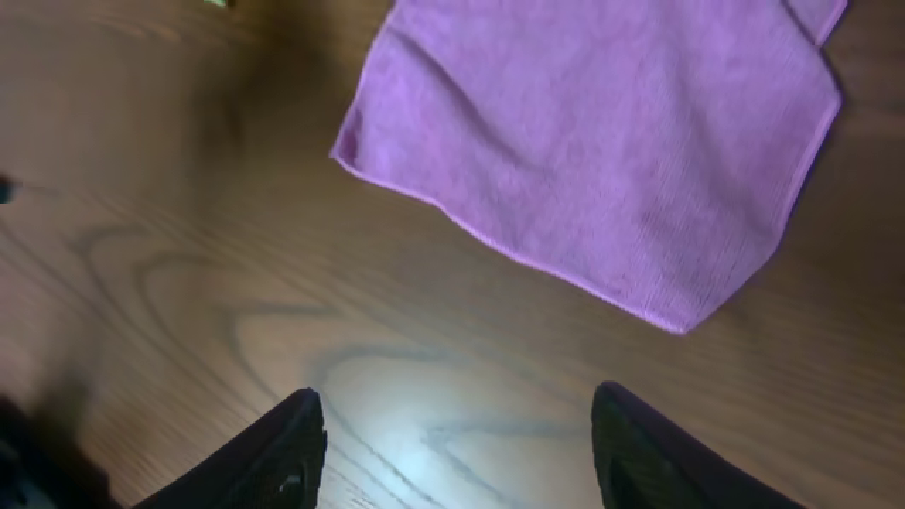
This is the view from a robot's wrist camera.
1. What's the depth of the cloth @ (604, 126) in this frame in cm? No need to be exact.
28cm.
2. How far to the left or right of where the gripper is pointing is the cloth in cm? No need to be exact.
Just about 9cm right.
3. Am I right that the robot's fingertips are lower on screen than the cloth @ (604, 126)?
Yes.
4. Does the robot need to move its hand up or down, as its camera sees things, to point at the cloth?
Looks like up.
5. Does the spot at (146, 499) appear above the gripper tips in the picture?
No.
